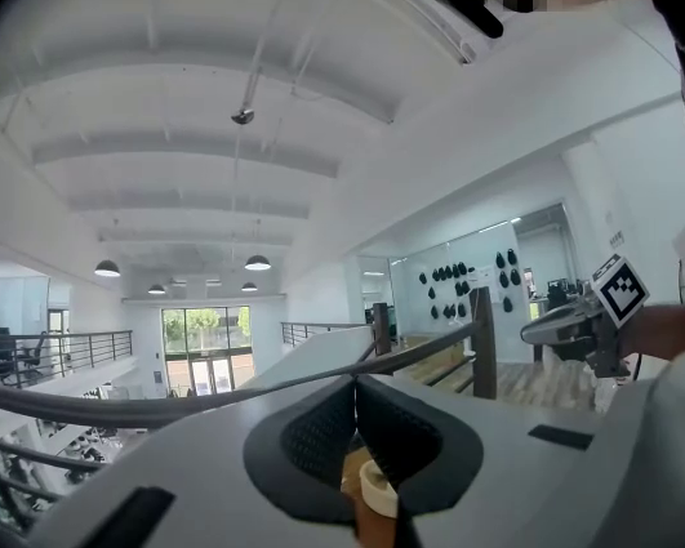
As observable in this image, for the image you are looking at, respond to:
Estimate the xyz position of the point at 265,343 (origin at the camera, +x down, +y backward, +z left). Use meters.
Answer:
(2.446, -6.417, 2.749)

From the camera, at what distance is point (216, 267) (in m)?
5.669

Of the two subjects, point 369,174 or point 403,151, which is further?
point 369,174

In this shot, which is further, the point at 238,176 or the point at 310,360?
the point at 238,176

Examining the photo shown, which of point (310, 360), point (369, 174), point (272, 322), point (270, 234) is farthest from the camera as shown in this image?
point (272, 322)

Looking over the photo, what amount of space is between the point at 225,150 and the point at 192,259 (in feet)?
14.148

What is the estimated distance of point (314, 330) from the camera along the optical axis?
469.9cm

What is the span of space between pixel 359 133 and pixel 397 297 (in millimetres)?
3270

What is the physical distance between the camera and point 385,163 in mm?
2353

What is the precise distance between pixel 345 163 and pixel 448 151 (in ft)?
6.678

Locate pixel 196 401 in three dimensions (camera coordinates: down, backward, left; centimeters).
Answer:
(35.3, -41.4, 41.3)

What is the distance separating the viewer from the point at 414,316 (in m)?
4.158

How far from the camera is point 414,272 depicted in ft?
13.762

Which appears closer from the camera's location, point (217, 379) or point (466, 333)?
point (466, 333)

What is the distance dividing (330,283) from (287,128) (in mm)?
2895

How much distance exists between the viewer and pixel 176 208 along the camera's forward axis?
3130 mm

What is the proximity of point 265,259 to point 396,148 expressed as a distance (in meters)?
2.978

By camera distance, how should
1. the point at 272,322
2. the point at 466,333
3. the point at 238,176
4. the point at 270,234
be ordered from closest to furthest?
the point at 466,333 → the point at 238,176 → the point at 270,234 → the point at 272,322

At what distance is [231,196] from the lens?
12.072ft

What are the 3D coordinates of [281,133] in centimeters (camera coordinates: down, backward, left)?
(-204.1, -243.9, 88.9)

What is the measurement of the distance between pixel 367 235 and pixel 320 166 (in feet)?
5.424

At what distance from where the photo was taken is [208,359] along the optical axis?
5.994 metres

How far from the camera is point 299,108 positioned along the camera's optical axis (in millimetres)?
2063
